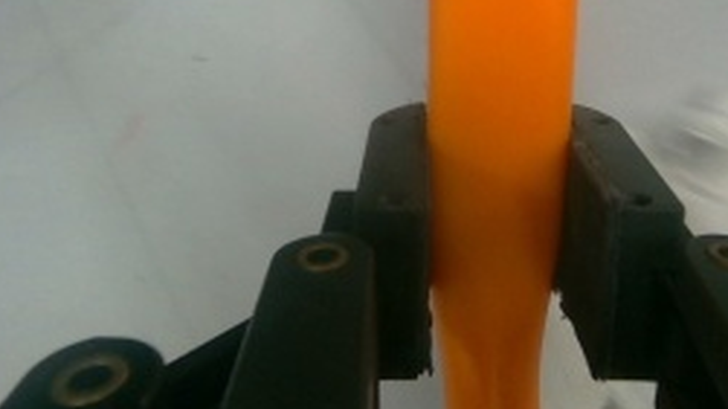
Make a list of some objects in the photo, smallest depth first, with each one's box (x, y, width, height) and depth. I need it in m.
black plastic part: [557, 107, 133, 273], 0.091 m
black plastic part: [351, 104, 81, 276], 0.098 m

